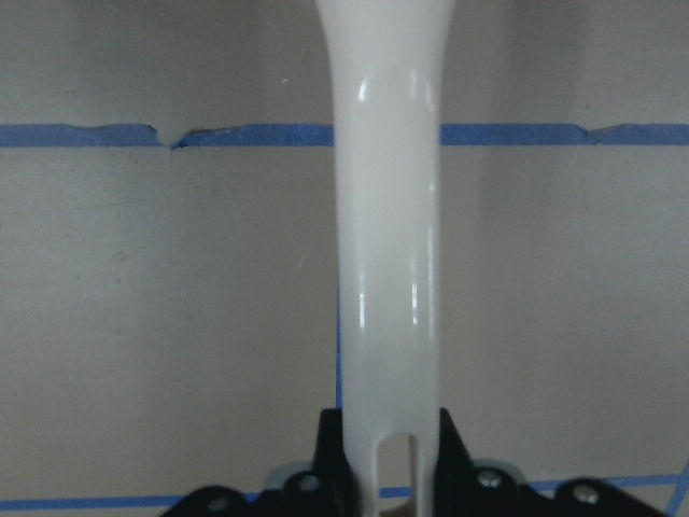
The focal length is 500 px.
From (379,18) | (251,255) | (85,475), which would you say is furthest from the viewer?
(85,475)

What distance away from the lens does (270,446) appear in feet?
1.008

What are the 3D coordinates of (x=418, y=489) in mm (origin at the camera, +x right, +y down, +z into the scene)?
(18, 57, 124)

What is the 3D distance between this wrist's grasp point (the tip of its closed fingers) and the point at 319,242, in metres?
0.111

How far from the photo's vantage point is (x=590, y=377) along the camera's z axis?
295 mm

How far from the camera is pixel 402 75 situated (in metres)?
0.099

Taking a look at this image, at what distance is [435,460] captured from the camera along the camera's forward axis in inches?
4.87

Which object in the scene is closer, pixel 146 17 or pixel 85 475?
pixel 146 17

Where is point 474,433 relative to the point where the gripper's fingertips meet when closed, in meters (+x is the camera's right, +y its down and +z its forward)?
(0.068, 0.050, 0.150)

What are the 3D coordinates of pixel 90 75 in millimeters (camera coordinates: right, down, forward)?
(-106, -76, 206)

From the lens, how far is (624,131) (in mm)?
229

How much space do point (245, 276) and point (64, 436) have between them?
15.7 cm

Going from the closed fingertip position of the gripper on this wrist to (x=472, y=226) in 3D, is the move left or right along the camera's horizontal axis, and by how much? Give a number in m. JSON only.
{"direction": "right", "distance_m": 0.050}

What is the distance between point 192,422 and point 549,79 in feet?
0.861

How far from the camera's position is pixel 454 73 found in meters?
0.213

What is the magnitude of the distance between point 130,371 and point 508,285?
8.28 inches

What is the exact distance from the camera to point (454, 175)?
9.21 inches

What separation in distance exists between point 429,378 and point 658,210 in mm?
197

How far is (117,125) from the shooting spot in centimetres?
21.6

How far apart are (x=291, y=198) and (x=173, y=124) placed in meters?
0.060

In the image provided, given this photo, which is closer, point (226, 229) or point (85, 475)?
point (226, 229)

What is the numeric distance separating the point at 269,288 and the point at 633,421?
0.244 m

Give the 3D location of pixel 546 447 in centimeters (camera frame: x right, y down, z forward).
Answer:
(12.9, 12.0, 32.0)

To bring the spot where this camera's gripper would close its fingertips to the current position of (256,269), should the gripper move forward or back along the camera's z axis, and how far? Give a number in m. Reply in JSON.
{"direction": "forward", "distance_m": 0.091}

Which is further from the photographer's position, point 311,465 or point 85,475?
point 85,475

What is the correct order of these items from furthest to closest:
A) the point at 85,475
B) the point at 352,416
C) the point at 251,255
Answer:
the point at 85,475 > the point at 251,255 > the point at 352,416

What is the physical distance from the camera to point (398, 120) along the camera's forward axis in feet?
0.331
